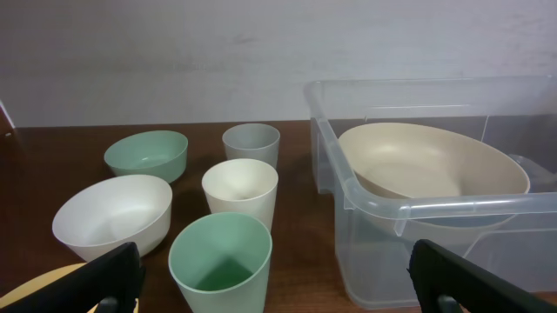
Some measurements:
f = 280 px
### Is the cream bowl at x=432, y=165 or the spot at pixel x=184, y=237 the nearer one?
spot at pixel x=184, y=237

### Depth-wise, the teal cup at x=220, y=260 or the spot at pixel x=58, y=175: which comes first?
teal cup at x=220, y=260

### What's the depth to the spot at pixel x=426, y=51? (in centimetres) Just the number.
56

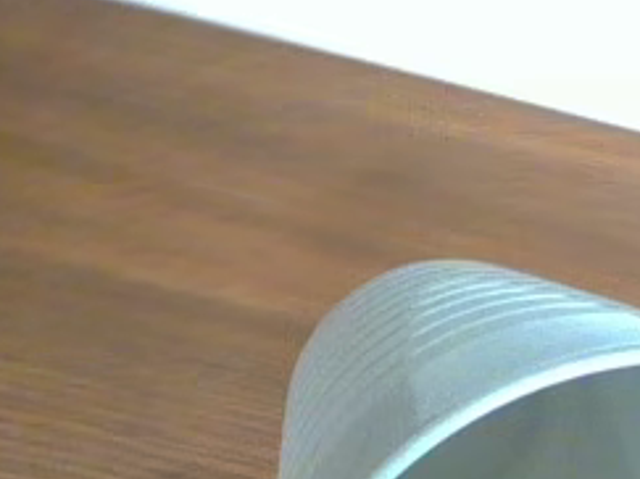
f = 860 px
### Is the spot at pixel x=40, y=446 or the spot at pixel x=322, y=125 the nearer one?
spot at pixel x=40, y=446

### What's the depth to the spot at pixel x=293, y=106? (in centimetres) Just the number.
47

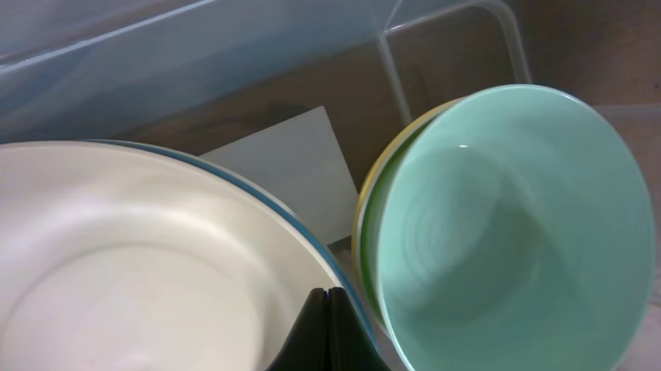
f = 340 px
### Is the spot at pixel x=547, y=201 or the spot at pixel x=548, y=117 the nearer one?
spot at pixel x=548, y=117

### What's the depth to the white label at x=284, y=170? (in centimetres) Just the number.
18

